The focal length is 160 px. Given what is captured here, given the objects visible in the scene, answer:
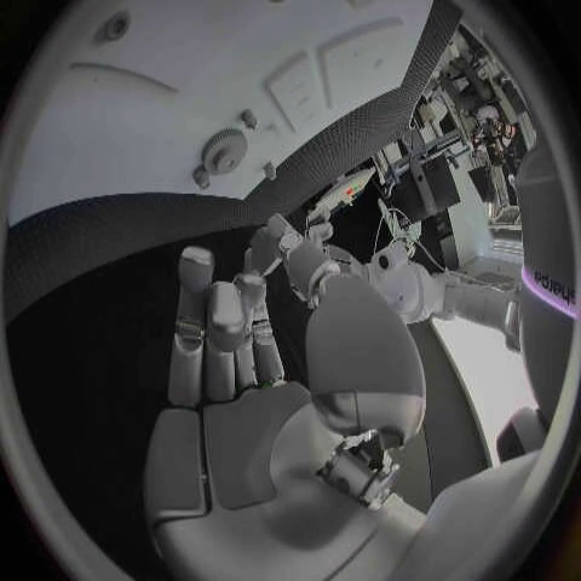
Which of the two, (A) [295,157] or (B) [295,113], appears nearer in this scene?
(B) [295,113]

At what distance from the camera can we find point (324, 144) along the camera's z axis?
30.8cm

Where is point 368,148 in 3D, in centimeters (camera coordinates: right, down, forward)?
(27.9, -38.4, 43.0)

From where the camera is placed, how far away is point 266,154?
23.9 centimetres

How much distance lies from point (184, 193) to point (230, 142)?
0.10 meters

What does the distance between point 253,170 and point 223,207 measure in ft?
0.36

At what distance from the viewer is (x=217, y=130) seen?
0.14 m

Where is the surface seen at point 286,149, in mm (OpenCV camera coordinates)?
(1, -205, 255)

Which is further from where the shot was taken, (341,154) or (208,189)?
(341,154)

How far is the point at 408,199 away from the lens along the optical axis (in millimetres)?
898

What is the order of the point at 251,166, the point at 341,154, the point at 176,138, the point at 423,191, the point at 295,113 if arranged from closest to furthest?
the point at 176,138, the point at 295,113, the point at 251,166, the point at 341,154, the point at 423,191

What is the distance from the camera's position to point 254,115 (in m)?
0.15

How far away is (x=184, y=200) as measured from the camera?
21.9 centimetres

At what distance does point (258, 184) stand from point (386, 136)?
44.3 centimetres

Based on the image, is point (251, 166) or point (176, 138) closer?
point (176, 138)

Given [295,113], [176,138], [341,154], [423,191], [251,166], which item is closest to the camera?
[176,138]

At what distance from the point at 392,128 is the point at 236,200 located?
1.608ft

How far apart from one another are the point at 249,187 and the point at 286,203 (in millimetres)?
294

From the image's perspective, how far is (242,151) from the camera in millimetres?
178

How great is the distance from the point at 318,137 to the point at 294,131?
8.6 cm

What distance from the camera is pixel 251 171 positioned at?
0.856 feet

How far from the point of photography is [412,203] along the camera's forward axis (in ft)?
2.90

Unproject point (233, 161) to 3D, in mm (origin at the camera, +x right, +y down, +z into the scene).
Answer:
(-68, -133, 180)
